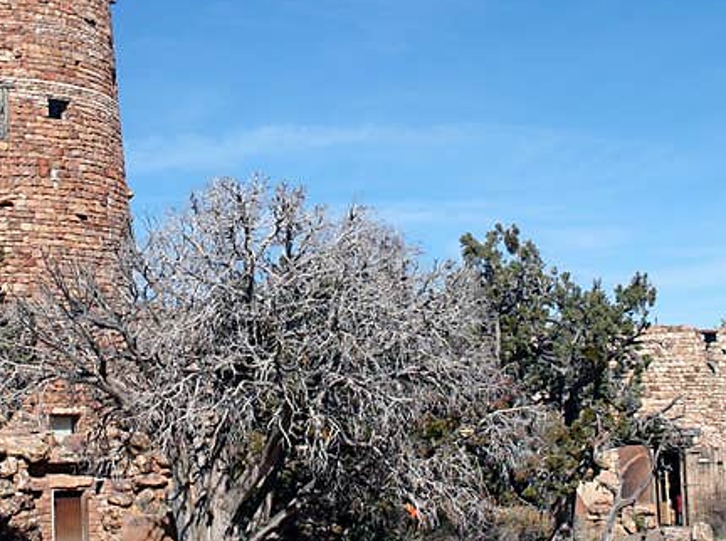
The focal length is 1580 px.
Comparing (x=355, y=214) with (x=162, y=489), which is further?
(x=162, y=489)

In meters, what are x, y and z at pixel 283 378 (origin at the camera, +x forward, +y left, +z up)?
(18.61, 0.94, -1.27)

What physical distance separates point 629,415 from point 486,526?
8.38 feet

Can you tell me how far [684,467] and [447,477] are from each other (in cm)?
1470

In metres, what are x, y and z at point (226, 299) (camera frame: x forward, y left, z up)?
(18.83, 1.63, -0.35)

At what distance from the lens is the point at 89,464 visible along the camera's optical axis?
22356 mm

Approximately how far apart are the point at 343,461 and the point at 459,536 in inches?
140

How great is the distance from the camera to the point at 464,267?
2259cm

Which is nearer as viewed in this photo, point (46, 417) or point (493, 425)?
point (493, 425)

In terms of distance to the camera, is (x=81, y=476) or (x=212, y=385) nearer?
(x=212, y=385)

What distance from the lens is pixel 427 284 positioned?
20992mm

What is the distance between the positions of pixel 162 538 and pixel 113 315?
4518 millimetres

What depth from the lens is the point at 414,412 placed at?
63.2 ft

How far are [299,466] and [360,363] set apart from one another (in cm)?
203

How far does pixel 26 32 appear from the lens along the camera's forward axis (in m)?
24.7

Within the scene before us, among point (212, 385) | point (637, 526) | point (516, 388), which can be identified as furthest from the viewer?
point (637, 526)

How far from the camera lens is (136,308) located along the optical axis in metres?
20.2

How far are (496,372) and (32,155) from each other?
8.23 metres

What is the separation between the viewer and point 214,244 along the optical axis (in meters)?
19.4

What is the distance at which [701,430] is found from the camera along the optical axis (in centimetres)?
3285

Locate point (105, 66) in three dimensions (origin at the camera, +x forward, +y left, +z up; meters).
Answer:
(26.08, 4.31, 3.41)

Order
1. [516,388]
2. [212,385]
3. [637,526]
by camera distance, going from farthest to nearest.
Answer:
[637,526] → [516,388] → [212,385]

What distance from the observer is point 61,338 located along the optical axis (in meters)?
20.2
